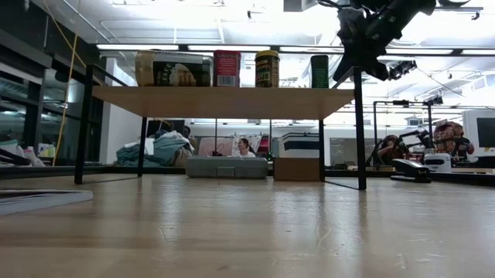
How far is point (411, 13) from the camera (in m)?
0.468
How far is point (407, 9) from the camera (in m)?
0.465
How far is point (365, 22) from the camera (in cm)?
43.2
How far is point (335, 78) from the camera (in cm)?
51.4
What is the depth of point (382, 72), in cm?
52.2
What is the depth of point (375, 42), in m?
0.482
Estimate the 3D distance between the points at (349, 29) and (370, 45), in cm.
6.8
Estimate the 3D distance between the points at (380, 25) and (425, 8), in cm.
9.3
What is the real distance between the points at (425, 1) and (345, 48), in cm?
15.4
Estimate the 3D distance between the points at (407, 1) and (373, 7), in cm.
6.4
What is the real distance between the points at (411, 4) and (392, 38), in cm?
6.2
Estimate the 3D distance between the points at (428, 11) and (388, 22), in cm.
8.3
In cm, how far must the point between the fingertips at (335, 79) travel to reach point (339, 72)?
1.5
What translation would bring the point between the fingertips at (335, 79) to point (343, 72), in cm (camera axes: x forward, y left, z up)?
-1.6, -1.2, 0.9
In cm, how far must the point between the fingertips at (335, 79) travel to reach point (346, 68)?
3.1
